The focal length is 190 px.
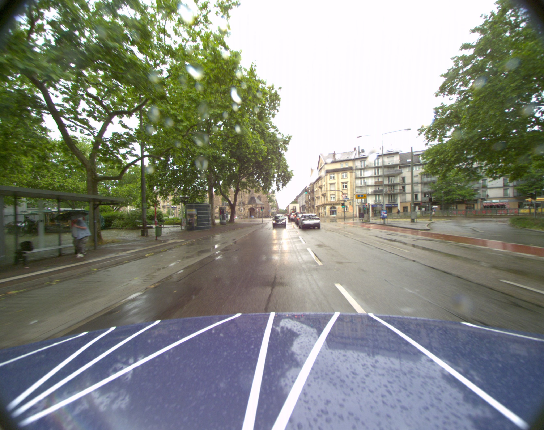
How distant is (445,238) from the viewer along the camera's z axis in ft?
36.5

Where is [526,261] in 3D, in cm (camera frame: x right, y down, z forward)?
(798, 139, 602)

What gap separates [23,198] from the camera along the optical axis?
5859mm

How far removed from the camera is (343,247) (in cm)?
912

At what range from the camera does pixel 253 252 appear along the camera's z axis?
8945mm

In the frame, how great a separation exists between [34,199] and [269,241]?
1013 centimetres

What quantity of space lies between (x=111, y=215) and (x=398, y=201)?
68.6m

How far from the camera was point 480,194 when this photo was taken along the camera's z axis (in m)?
50.0

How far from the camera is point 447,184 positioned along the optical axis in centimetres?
4874

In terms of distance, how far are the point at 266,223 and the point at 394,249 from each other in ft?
91.2

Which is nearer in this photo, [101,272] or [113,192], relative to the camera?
[101,272]

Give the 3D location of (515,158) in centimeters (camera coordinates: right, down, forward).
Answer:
(1805, -433, 1424)

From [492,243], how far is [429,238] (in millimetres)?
2419

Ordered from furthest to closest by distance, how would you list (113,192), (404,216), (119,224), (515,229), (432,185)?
1. (432,185)
2. (113,192)
3. (404,216)
4. (119,224)
5. (515,229)

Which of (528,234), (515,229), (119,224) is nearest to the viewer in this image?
(528,234)

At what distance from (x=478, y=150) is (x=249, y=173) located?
89.5ft

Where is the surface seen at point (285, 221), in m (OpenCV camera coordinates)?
(1.63, 0.61, 25.18)

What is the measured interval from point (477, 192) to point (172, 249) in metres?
73.1

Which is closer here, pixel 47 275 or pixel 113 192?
pixel 47 275

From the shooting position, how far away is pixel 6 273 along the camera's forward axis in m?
5.98

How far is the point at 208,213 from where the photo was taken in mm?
19761

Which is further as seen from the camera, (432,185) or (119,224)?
(432,185)

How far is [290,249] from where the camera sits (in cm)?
909
